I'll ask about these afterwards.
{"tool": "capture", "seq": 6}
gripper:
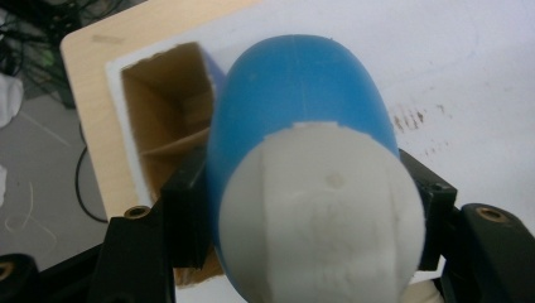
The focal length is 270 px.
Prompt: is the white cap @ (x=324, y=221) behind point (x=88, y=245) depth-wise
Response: No

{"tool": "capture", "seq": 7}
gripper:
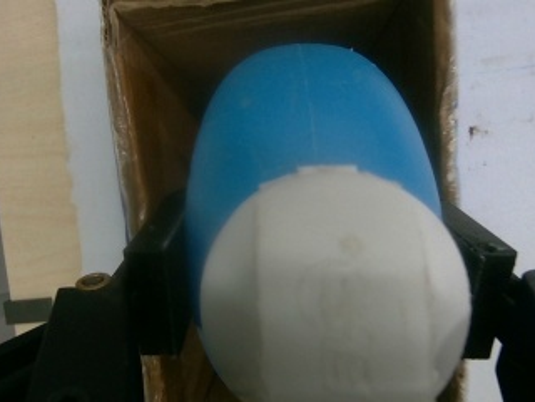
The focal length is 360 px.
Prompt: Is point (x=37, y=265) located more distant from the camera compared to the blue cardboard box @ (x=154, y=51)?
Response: Yes

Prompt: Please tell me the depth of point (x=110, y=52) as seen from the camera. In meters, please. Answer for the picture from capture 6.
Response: Depth: 0.502 metres.

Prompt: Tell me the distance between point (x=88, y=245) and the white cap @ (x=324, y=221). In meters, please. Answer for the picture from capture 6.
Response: I get 1.486 metres.

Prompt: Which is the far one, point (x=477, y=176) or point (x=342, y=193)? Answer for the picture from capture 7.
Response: point (x=477, y=176)

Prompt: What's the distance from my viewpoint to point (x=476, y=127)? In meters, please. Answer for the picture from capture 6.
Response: It's roughly 0.406 metres from the lens.

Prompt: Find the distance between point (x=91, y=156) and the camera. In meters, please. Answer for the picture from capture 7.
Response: It's 0.287 metres away.

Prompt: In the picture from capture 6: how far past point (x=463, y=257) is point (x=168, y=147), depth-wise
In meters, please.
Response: Roughly 0.238 metres.

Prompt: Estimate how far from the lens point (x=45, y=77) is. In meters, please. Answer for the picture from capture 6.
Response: 1.241 metres.

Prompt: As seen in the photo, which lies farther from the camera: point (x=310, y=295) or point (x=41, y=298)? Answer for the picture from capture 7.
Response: Looks like point (x=41, y=298).

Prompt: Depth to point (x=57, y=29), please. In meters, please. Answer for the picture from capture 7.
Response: Somewhere near 0.290 metres.

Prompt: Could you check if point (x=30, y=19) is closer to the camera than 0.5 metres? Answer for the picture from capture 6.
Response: No

